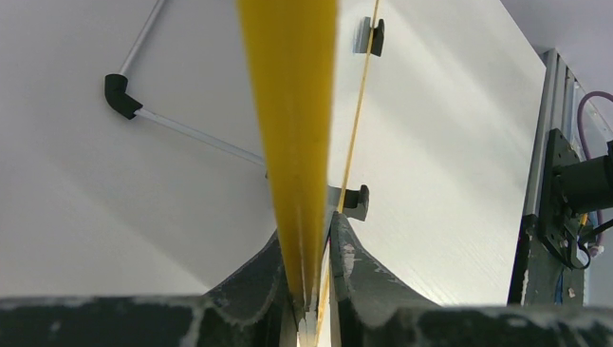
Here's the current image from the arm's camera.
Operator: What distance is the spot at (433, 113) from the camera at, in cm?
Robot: 40 centimetres.
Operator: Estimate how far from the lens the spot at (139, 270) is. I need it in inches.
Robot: 8 inches.
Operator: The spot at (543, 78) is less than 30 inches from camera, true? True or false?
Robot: True.
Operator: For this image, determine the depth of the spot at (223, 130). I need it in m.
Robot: 0.25 metres.
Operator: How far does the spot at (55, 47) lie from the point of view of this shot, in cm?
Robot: 21 centimetres.
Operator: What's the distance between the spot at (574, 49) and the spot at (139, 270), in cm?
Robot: 76 centimetres.
